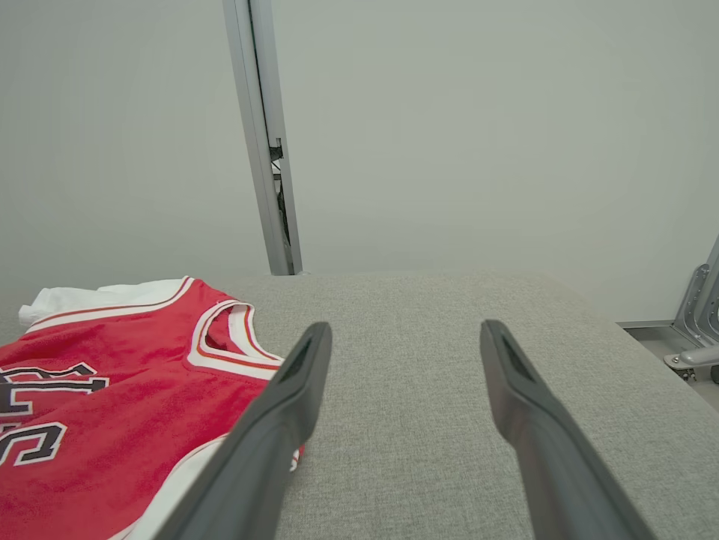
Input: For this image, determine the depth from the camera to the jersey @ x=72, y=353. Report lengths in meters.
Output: 0.310 metres
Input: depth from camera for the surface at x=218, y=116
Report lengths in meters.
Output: 0.646 metres
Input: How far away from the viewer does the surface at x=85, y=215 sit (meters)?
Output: 0.707 metres
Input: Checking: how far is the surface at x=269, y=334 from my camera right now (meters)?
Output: 0.344 metres
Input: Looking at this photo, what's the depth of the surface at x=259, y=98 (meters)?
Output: 0.640 metres
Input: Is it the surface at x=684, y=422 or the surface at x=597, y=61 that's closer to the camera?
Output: the surface at x=684, y=422
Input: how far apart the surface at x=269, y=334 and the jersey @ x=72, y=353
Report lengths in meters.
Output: 0.152 metres
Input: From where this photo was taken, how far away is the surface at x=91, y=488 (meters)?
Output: 0.201 metres
